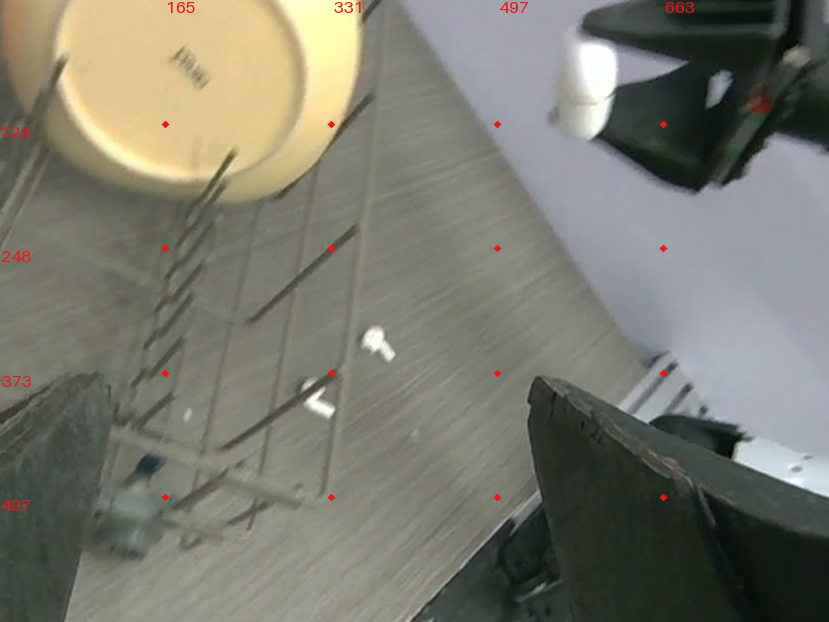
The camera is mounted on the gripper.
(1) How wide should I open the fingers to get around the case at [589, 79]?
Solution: Something like 2.5 centimeters.
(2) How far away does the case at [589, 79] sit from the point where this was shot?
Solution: Somewhere near 32.5 centimeters.
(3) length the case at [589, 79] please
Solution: Somewhere around 4.4 centimeters.
